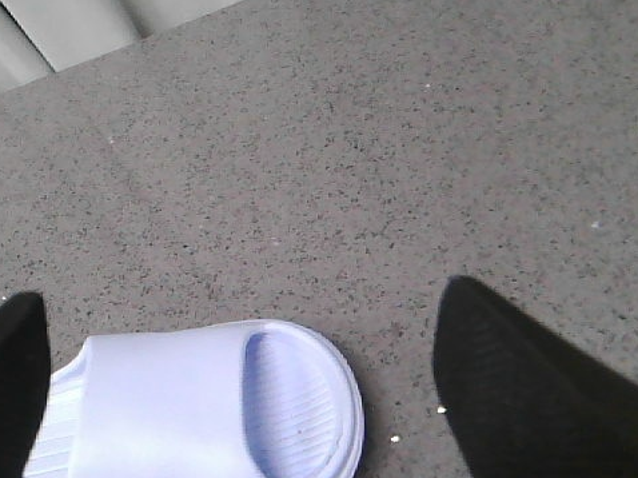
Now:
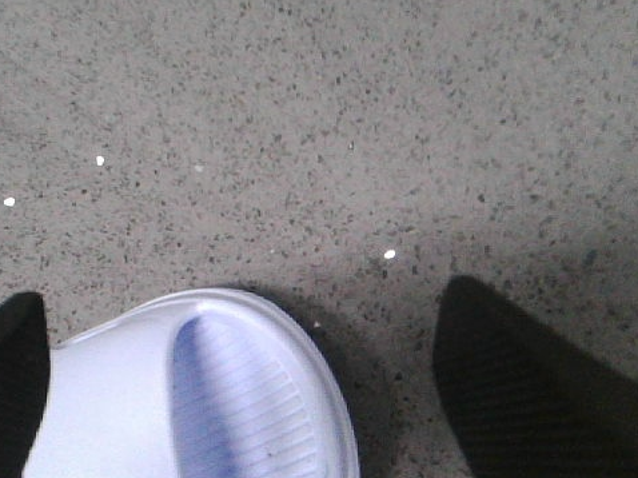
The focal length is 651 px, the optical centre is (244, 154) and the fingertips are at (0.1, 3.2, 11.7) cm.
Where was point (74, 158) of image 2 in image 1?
[181, 222]
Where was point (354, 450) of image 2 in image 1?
[361, 434]
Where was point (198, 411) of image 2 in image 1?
[252, 400]
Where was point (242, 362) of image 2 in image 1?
[290, 369]
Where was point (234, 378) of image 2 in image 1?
[282, 380]
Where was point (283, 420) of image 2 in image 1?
[313, 408]
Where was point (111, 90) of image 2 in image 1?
[218, 180]
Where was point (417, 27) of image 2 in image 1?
[451, 175]
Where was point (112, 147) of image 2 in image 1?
[212, 219]
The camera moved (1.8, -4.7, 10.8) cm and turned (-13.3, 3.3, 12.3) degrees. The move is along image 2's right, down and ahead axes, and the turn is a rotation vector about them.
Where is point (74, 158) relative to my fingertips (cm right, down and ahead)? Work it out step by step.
In image 1: (181, 222)
Lens distortion: small
Corrected for the turn = (181, 222) rotated by (13.3, -3.3, -12.3) degrees = (143, 87)
Disparity in y = 87 − 158 = -71 px
Pixels from centre = 87 − 154 = -67 px
Depth = (focal length × move down − pixels from centre × move ahead) / disparity = (651 × (-4.7) − (-67) × 10.8) / (-71) = (-3059.7 − (-723.6)) / (-71) = -2336.1 / (-71) = 32.9 cm
Right of the camera = (x − centre x) × depth / focal length = (74 − 244) × 32.9 / 651 = -8.6 cm
Down from the camera = (y − centre y) × depth / focal length = (158 − 154) × 32.9 / 651 = 0.2 cm
Offset = (right, down, depth) − fingertips = (-8.6, 0.2, 32.9) − (0.1, 3.2, 11.7) = (-8.7, -3.0, 21.2) cm
Would the fingertips close on that exact spot? no
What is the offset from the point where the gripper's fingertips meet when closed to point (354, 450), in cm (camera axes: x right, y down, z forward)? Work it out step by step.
In image 1: (361, 434)
Lens distortion: small
Corrected for the turn = (361, 434) rotated by (13.3, -3.3, -12.3) degrees = (354, 243)
Disparity in y = 243 − 450 = -207 px
Pixels from centre = 243 − 154 = 89 px
Depth = (focal length × move down − pixels from centre × move ahead) / disparity = (651 × (-4.7) − 89 × 10.8) / (-207) = (-3059.7 − 961.2) / (-207) = -4020.9 / (-207) = 19.4 cm
Right of the camera = (x − centre x) × depth / focal length = (354 − 244) × 19.4 / 651 = 3.3 cm
Down from the camera = (y − centre y) × depth / focal length = (450 − 154) × 19.4 / 651 = 8.8 cm
Offset = (right, down, depth) − fingertips = (3.3, 8.8, 19.4) − (0.1, 3.2, 11.7) = (3.2, 5.6, 7.7) cm
Would the fingertips close on that exact spot? no
